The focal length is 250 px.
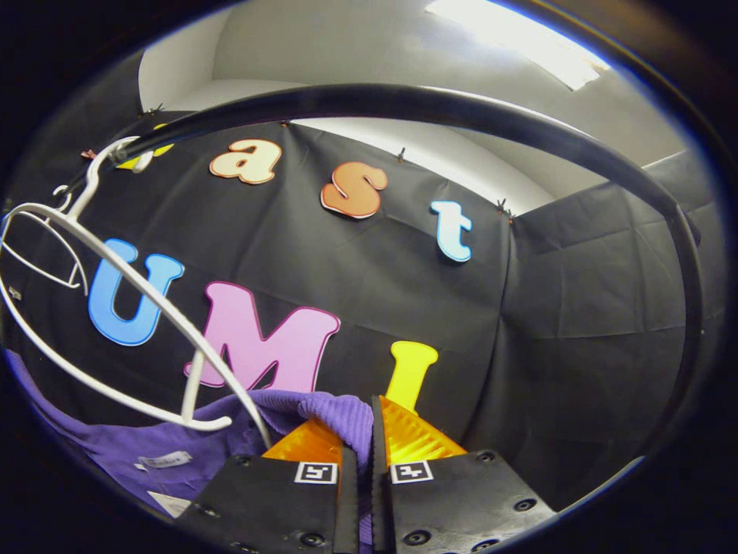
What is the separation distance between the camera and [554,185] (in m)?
1.918

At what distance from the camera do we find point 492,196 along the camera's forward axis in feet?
3.543

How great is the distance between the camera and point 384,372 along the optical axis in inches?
22.91

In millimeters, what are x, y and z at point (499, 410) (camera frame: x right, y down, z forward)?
(457, 516, 645)

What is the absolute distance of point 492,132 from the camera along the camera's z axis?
0.074 metres

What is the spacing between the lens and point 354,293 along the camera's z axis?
624 mm

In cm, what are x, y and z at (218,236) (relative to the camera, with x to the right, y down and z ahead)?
(-37.4, -11.7, 52.5)

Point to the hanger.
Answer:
(121,308)

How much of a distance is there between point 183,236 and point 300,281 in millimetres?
341

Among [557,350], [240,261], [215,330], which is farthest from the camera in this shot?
[557,350]

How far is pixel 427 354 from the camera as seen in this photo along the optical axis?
637 mm

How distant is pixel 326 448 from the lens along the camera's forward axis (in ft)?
0.258

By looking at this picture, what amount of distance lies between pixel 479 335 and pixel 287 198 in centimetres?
77.3

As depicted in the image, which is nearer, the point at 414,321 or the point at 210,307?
the point at 210,307

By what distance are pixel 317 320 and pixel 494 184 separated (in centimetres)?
181.4

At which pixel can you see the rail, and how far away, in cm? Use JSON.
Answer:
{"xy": [405, 100], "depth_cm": 6.9}

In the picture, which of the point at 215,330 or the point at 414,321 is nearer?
the point at 215,330

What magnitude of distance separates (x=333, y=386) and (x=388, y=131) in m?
1.665

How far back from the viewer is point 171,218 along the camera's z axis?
0.479m
